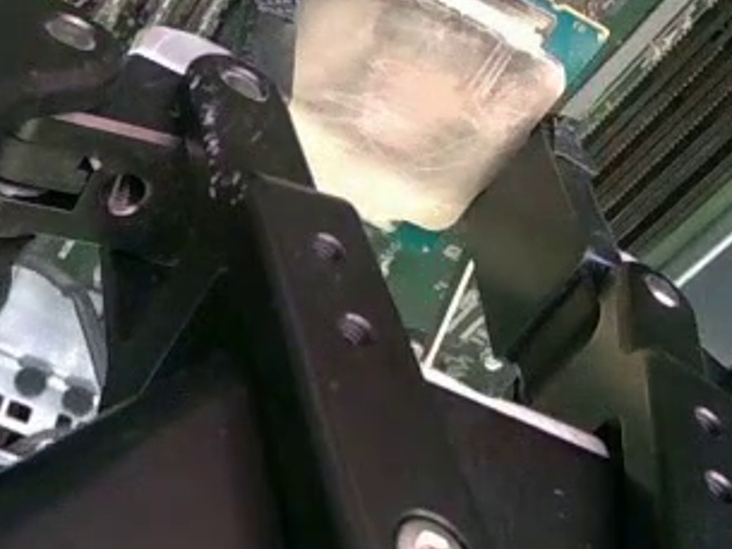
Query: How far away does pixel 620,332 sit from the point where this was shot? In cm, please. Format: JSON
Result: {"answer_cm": 11.2}
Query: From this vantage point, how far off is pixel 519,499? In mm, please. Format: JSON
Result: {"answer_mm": 84}
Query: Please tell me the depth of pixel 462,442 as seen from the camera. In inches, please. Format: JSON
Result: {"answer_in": 3.4}
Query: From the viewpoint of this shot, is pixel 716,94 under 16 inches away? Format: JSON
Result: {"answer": true}
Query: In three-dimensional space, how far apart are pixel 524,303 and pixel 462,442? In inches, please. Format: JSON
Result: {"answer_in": 2.0}
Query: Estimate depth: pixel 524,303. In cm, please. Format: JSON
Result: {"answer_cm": 13.5}
